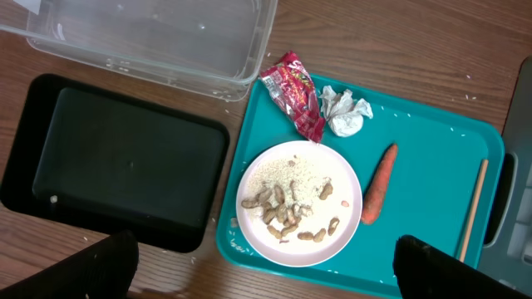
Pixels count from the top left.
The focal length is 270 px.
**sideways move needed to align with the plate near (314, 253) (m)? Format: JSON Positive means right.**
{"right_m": 0.072}

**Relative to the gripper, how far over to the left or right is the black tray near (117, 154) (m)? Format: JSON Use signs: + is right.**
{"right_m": -0.219}

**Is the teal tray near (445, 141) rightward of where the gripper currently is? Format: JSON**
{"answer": true}

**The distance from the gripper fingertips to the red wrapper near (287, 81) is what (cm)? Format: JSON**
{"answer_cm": 31.9}

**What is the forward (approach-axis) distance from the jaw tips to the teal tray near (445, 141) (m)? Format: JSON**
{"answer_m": 0.323}

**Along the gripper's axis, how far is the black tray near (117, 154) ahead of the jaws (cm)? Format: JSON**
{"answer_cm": 28.0}

